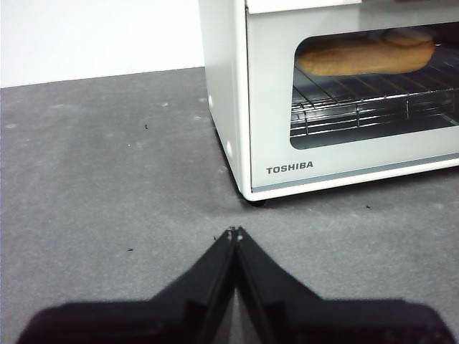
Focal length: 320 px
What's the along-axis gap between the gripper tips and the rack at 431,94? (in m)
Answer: The remaining forward travel before the fingers are even with the rack at 431,94 is 0.185 m.
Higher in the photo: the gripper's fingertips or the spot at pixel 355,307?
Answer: The gripper's fingertips are higher in the photo.
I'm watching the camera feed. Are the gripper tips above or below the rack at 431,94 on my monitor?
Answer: In the image, the gripper tips are below the rack at 431,94.
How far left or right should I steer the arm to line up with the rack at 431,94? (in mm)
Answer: To line the gripper up with the rack at 431,94, it needs to move 170 mm right.
